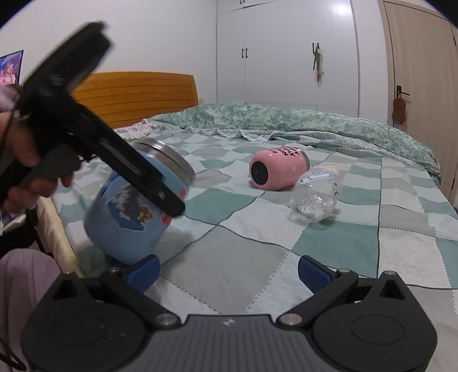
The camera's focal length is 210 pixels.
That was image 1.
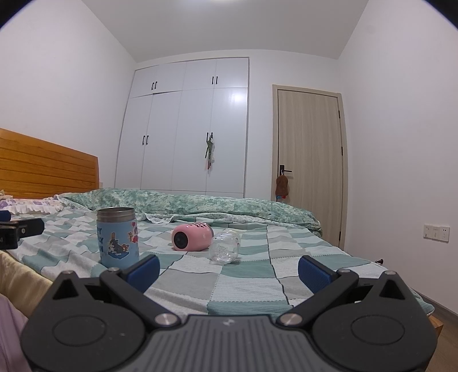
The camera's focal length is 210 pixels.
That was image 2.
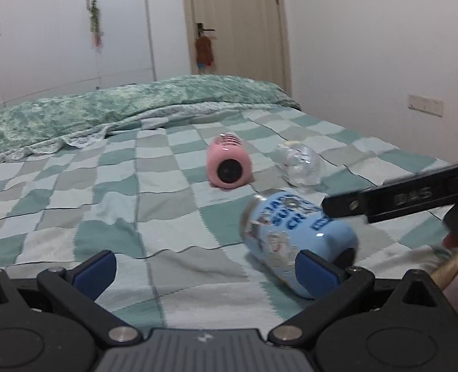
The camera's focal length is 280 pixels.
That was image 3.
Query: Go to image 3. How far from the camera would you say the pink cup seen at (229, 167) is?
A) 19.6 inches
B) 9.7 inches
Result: A
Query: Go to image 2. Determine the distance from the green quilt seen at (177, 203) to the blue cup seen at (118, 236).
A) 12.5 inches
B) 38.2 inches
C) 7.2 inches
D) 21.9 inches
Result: B
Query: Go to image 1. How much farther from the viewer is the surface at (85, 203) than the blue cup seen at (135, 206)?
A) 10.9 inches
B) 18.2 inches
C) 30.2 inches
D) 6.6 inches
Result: D
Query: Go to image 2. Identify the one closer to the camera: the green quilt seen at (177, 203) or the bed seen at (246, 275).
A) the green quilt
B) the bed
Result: B
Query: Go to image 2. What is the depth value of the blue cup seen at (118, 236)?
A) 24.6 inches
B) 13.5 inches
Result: B
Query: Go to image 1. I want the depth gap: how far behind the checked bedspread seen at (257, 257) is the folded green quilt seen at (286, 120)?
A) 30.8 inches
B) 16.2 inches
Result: A
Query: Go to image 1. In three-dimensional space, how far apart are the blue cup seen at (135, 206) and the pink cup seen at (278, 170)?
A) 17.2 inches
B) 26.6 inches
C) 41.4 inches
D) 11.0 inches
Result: D
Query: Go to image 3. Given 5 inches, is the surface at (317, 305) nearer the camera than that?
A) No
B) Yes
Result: B
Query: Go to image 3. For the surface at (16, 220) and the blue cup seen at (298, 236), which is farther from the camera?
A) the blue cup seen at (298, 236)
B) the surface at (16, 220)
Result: B
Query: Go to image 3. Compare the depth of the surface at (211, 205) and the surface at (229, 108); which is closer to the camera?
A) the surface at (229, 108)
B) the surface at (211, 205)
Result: B
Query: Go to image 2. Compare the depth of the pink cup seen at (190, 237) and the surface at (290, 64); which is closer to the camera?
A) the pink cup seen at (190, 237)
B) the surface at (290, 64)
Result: A
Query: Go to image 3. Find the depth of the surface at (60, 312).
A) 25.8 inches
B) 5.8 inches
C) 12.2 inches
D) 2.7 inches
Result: D
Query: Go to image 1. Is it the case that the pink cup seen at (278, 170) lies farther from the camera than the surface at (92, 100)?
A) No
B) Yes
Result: A
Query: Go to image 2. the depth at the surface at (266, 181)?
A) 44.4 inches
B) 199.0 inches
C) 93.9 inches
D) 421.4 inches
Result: C
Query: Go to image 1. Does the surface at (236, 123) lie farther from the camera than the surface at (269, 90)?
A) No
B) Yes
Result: A
